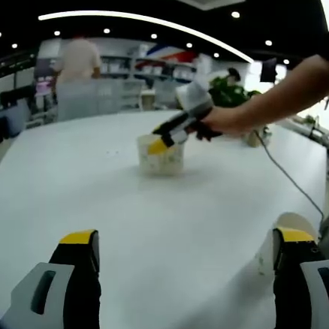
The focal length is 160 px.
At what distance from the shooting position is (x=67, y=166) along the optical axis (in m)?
0.41

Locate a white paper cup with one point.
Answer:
(160, 155)

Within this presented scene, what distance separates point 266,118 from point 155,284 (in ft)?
1.11

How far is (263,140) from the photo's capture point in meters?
0.69

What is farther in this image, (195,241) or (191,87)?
(191,87)

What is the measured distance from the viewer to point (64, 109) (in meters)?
0.84

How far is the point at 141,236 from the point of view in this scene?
252mm

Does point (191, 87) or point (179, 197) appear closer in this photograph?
point (191, 87)

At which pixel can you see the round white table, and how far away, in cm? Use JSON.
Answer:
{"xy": [92, 197], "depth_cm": 32.1}

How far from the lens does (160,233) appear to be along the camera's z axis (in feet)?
0.85

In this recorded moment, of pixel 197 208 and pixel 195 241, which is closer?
pixel 195 241

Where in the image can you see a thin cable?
[291,179]

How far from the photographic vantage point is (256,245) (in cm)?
23.1

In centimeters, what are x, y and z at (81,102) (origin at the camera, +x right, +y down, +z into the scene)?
(-55.6, -39.9, 89.4)

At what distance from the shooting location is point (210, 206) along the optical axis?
0.33m

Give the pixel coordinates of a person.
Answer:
(77, 61)

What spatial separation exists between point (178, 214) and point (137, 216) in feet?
0.26

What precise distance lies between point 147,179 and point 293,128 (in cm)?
319.8

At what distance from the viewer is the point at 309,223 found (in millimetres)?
134

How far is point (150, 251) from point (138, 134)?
1.742ft

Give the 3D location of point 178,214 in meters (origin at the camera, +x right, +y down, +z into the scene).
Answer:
(0.026, 0.098, 0.302)
